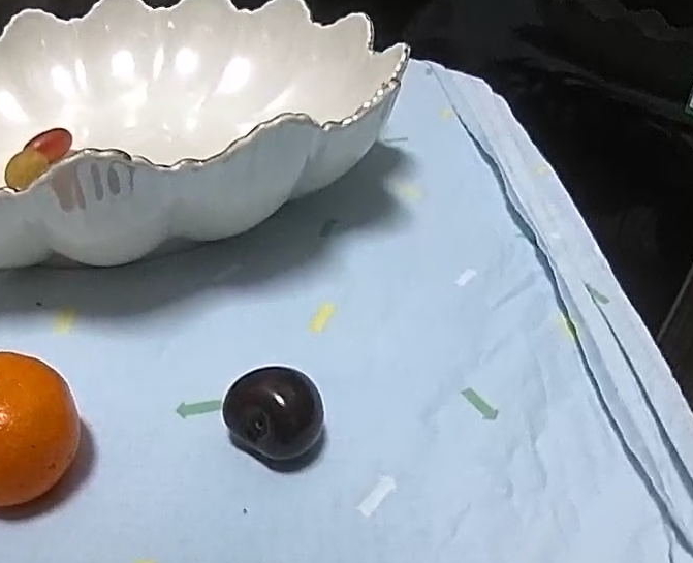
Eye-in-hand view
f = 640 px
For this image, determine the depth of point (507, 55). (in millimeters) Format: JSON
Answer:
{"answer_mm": 498}
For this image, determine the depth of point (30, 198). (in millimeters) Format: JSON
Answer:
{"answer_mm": 183}
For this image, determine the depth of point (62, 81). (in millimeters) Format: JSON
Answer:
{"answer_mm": 372}
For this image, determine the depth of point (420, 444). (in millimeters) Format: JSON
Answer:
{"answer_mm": 187}
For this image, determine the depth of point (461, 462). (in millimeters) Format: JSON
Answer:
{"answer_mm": 183}
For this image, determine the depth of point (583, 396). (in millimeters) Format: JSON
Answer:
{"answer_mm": 210}
